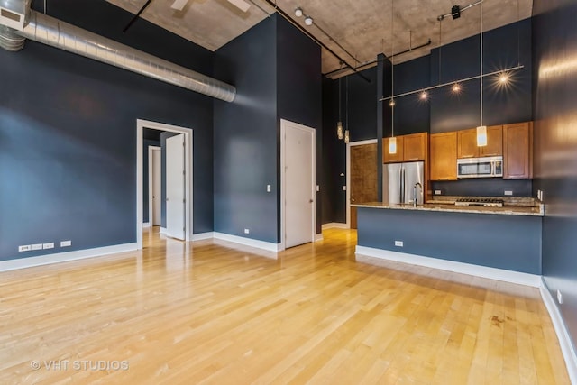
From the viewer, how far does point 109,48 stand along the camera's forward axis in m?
3.83

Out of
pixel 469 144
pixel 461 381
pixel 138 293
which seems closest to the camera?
pixel 461 381

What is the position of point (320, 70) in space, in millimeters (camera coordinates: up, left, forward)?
(2794, -735, 5926)

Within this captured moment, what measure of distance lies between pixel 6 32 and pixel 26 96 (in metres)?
0.85

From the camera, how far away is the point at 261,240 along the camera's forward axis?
518 cm

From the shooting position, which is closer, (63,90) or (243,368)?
(243,368)

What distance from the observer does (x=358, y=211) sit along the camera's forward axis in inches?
184

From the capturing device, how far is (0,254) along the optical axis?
3.65m

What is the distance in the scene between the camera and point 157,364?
5.76ft

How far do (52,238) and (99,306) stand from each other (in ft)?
7.60

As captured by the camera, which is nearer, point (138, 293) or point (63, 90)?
point (138, 293)

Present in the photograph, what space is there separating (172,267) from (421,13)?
625 cm

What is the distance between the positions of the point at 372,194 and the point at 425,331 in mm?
5188

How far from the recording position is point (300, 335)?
6.92 ft

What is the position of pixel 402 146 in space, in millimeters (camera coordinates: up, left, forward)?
(1069, -2651, 6000)

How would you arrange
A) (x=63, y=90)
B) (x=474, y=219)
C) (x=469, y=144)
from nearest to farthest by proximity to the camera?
(x=474, y=219), (x=63, y=90), (x=469, y=144)

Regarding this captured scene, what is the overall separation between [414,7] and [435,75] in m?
1.80

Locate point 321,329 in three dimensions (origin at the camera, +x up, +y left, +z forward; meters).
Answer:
(-1.17, -0.28, 2.20)

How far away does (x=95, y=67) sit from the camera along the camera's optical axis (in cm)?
445

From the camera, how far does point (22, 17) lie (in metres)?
2.85

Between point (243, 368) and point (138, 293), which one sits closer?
point (243, 368)

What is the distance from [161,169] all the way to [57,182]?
9.16ft

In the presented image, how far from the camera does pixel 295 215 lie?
17.6 feet
